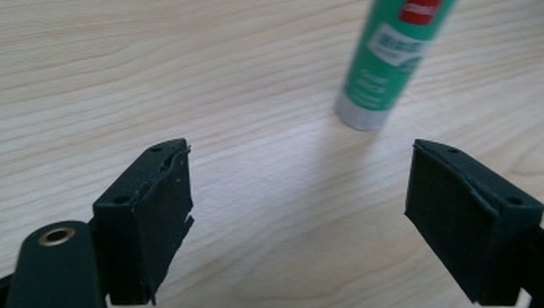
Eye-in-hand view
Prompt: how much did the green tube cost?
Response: i can't tell the price of the green tube from this photo.

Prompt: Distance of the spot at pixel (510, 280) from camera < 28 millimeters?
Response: no

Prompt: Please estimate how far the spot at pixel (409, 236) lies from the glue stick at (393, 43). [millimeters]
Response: 72 millimeters

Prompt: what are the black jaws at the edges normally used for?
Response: gripping things

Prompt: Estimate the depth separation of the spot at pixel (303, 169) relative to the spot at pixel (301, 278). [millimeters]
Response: 22 millimeters

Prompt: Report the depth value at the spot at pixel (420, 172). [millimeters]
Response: 88 millimeters

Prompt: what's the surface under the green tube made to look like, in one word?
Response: wood

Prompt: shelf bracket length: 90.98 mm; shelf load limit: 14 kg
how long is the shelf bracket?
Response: 90.98 mm

